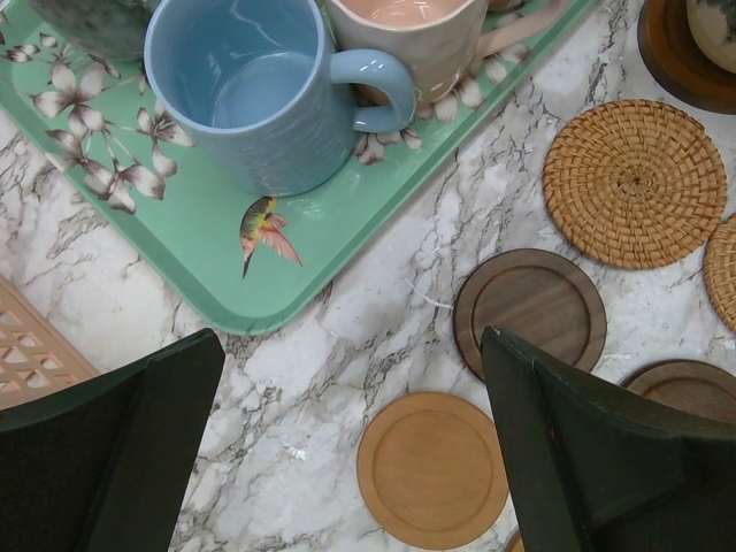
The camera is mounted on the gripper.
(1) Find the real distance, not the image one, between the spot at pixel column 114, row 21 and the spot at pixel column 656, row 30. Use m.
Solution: 0.330 m
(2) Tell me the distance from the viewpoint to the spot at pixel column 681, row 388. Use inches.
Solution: 10.1 in
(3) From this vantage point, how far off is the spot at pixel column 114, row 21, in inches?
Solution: 10.3 in
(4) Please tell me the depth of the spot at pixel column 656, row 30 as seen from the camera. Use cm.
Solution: 28.0 cm
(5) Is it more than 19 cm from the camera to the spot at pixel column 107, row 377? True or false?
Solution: False
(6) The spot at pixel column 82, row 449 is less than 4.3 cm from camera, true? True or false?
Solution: False
